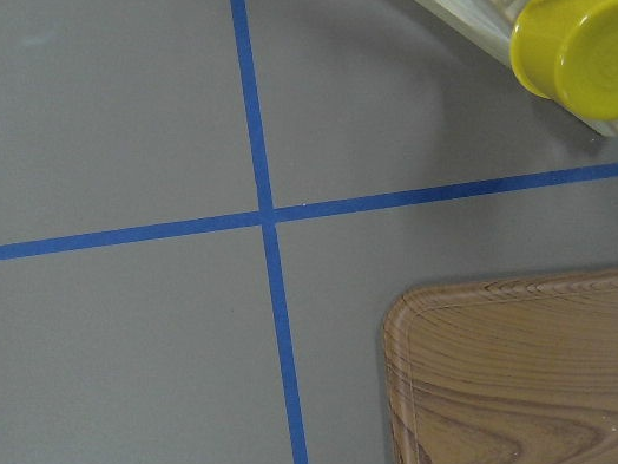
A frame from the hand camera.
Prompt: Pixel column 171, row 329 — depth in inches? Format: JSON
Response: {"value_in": 15.1}

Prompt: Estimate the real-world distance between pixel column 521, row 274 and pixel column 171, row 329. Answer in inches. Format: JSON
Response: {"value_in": 10.0}

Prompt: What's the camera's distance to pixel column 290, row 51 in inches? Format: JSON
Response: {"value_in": 15.6}

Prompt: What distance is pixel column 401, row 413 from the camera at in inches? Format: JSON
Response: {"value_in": 15.0}

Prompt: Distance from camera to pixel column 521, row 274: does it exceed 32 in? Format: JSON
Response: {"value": false}

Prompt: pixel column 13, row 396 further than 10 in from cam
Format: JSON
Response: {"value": true}

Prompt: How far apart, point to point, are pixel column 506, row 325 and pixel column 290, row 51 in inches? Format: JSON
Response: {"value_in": 9.7}

